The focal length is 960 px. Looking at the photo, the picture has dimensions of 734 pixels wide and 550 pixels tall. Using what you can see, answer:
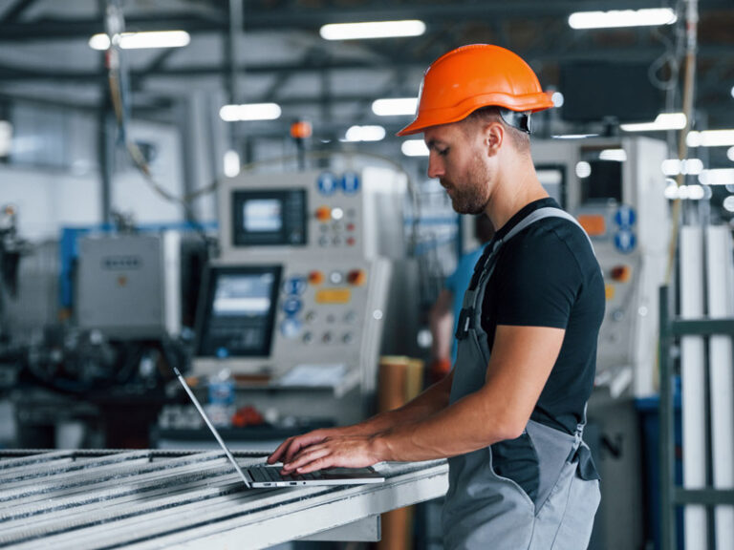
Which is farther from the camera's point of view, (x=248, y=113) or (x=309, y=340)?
(x=248, y=113)

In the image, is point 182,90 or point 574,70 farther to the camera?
point 182,90

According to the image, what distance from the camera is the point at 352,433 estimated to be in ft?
5.79

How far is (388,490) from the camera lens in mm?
1643

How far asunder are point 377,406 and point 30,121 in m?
11.4

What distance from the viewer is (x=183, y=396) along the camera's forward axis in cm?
444

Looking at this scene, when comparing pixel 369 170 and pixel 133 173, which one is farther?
pixel 133 173

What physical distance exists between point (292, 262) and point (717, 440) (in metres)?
2.45

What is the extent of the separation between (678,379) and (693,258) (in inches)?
65.7

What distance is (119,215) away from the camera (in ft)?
18.3

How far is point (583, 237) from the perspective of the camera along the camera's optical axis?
1577 mm

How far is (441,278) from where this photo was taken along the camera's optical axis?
19.9 ft

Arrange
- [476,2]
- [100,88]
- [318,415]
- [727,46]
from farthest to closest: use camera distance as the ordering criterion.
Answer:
[100,88] → [727,46] → [476,2] → [318,415]

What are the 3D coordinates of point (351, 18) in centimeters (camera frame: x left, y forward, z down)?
(15, 896, -239)

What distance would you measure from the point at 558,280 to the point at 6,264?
16.5 feet

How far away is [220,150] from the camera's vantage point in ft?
28.3

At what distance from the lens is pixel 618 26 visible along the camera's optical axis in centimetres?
898

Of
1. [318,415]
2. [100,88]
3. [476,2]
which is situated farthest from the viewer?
[100,88]

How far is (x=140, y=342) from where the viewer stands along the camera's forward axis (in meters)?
5.27

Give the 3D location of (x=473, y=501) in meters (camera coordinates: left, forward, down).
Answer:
(-0.18, 1.61, 0.38)

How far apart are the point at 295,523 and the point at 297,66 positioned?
11.7 m

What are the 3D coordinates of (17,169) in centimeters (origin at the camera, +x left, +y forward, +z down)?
(507, 1395, -153)

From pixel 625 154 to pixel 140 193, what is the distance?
42.1 feet
